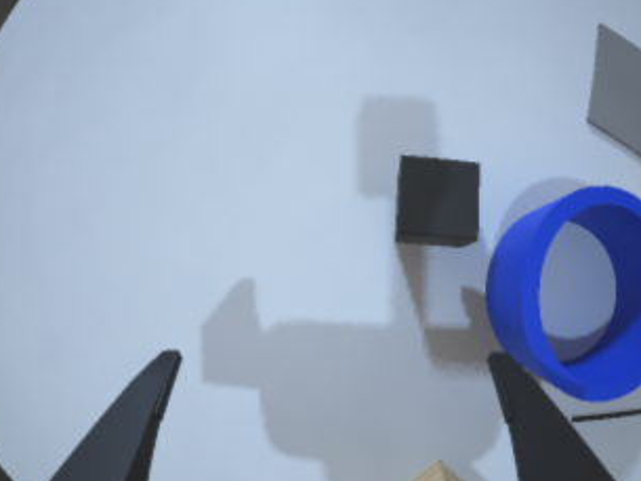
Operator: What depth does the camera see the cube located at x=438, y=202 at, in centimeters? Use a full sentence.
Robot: From the lens, the cube located at x=438, y=202 is about 13.9 cm away.
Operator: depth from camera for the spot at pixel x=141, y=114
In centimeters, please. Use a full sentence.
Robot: The z-distance from the camera to the spot at pixel x=141, y=114 is 21.1 cm.
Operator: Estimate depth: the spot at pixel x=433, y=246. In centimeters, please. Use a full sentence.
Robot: In camera coordinates, the spot at pixel x=433, y=246 has a depth of 17.1 cm.
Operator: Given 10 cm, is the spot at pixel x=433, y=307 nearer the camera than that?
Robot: No.
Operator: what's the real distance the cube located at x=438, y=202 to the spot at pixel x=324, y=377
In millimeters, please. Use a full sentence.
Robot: The real-world distance between the cube located at x=438, y=202 and the spot at pixel x=324, y=377 is approximately 102 mm.
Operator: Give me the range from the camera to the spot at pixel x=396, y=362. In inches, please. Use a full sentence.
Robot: Along the camera's viewing axis, the spot at pixel x=396, y=362 is 6.6 in out.
